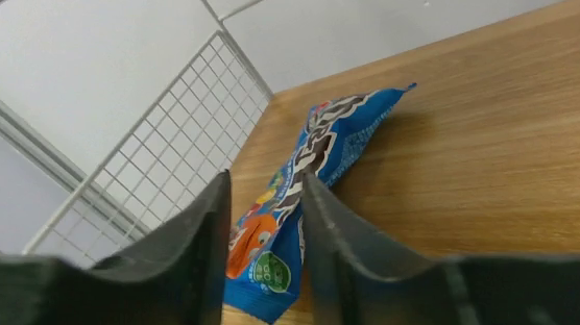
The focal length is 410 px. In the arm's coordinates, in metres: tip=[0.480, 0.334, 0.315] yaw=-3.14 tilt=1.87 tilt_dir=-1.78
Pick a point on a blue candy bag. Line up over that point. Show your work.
Blue candy bag: at (339, 138)
Where the gripper would land: (326, 253)
Offset right in the picture ~ 0.025 m
Offset up in the picture ~ 0.040 m
Picture right, in the arm's axes = (cos(yaw), sin(yaw)) = (cos(-3.14), sin(-3.14)) = (-1.000, -0.002)
Picture up, in the arm's axes = (-sin(yaw), cos(yaw)) = (0.002, -1.000)
Move = offset right * picture right + offset up * picture up = 0.025 * (-1.000, -0.002) + 0.040 * (0.002, -1.000) = (-0.025, -0.040) m
Target = tip + move = (0.480, 0.334) + (-0.025, -0.040) = (0.455, 0.294) m
Distance to move = sqrt((-0.025)**2 + (-0.040)**2) = 0.047 m
Lined up already (within 0.02 m)? 0.047 >= 0.02, so no
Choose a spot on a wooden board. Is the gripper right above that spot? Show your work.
Wooden board: at (483, 135)
Where the gripper would land: (326, 253)
Offset right in the picture ~ 0.077 m
Offset up in the picture ~ 0.021 m
Picture right, in the arm's axes = (cos(yaw), sin(yaw)) = (cos(-3.14), sin(-3.14)) = (-1.000, -0.002)
Picture up, in the arm's axes = (-sin(yaw), cos(yaw)) = (0.002, -1.000)
Move = offset right * picture right + offset up * picture up = 0.077 * (-1.000, -0.002) + 0.021 * (0.002, -1.000) = (-0.077, -0.021) m
Target = tip + move = (0.480, 0.334) + (-0.077, -0.021) = (0.403, 0.313) m
Distance to move = sqrt((-0.077)**2 + (-0.021)**2) = 0.080 m
Lined up (within 0.02 m)? 0.080 >= 0.02, so no
